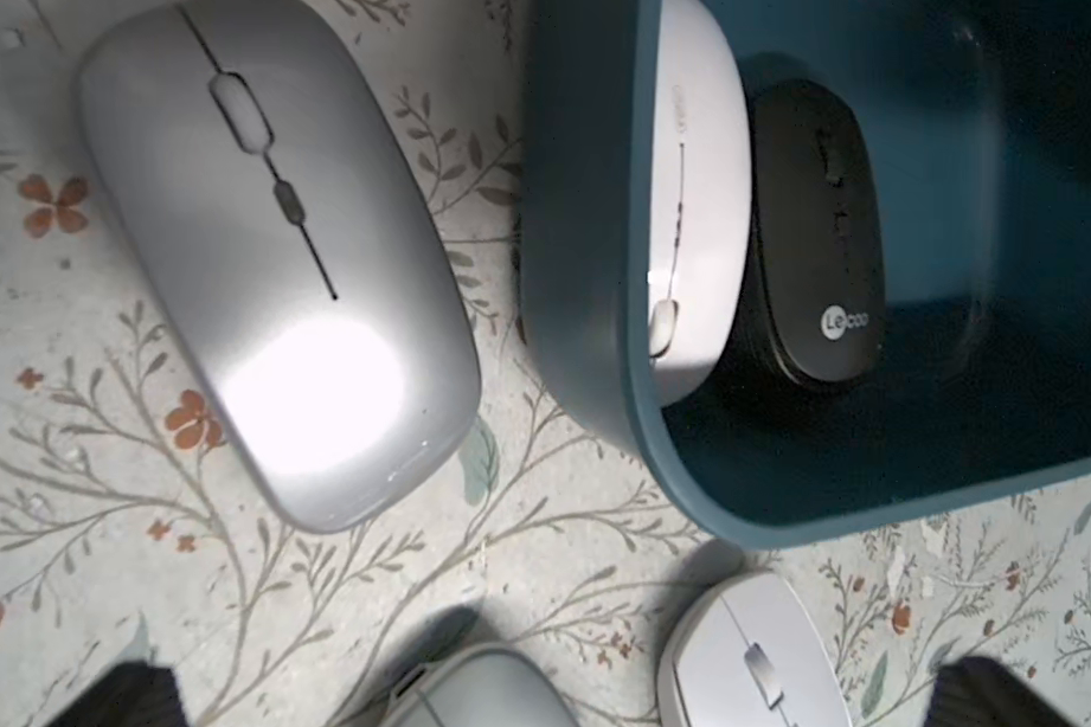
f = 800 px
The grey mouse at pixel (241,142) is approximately 5 centimetres in width.
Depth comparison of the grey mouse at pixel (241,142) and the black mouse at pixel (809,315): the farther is the black mouse.
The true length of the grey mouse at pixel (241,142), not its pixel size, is 11 centimetres.
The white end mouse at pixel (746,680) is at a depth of 23 centimetres.
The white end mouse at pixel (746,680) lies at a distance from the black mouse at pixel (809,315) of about 10 centimetres.
